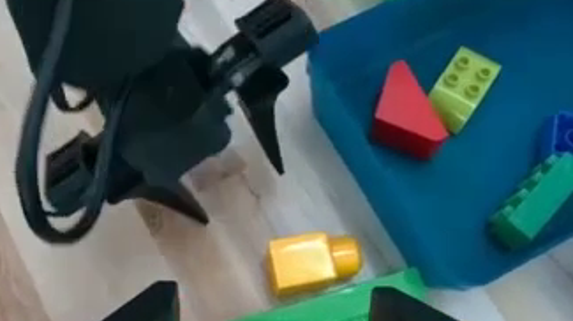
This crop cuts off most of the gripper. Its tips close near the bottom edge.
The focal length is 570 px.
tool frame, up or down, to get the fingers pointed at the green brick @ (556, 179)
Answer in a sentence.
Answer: For pointing at the green brick @ (556, 179), the required vertical shift in the end effector's frame is down.
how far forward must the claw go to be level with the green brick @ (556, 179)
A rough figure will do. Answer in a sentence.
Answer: Along where the gripper points, the separation between its tips and the green brick @ (556, 179) is 25 centimetres.
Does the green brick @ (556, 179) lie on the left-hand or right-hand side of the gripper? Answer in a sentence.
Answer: Aligning the TCP with the green brick @ (556, 179) requires a shift to the right.
